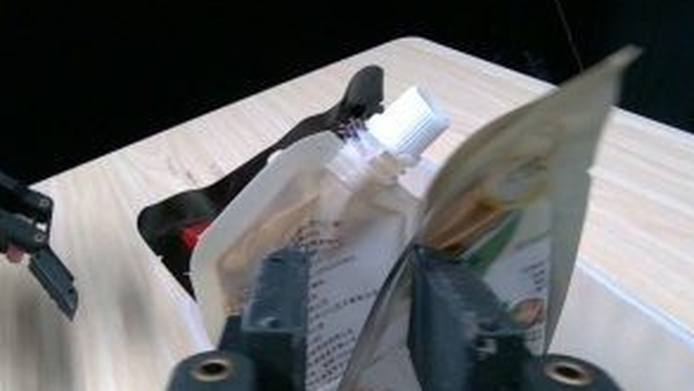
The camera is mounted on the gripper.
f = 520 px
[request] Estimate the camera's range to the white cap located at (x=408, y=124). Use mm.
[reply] around 158 millimetres
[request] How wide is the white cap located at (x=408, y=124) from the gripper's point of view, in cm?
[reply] around 1.9 centimetres
